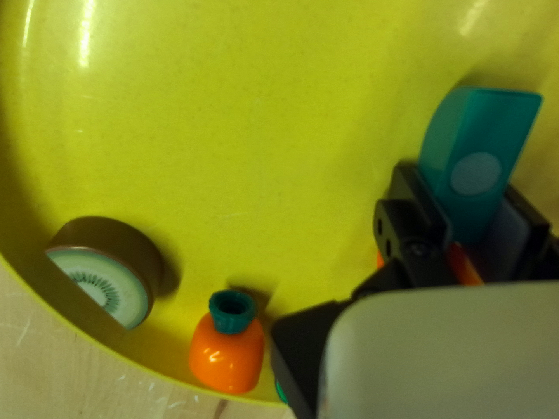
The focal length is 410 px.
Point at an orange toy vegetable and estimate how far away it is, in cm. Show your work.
Pixel: (226, 352)
Edges: (220, 391), (236, 291)
Apparent size = √((236 - 220)² + (391 - 291)²) = 101 px
Real size ≈ 4.3 cm
Distance = focal length × real size / apparent size = 410 × 4.3 / 101 = 17.5 cm
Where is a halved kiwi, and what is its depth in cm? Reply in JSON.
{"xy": [104, 275], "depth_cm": 16.4}
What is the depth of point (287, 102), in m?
0.143
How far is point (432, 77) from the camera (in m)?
0.137
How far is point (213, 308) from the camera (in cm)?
17.4
